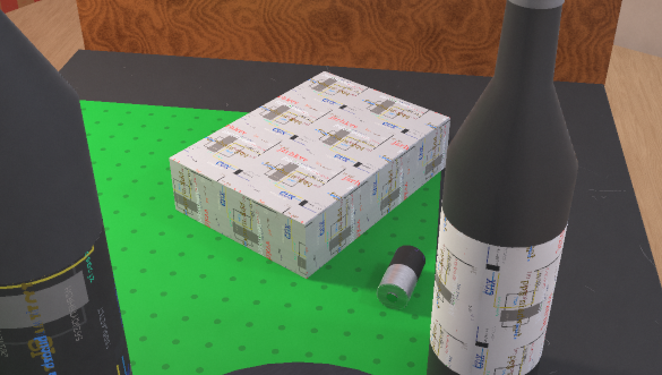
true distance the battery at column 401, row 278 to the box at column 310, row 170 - 12.9 centimetres
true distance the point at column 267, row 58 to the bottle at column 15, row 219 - 65.8 centimetres
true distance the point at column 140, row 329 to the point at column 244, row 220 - 12.3 centimetres
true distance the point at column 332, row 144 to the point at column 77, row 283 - 32.4 centimetres
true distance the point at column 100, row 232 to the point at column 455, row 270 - 20.7 centimetres
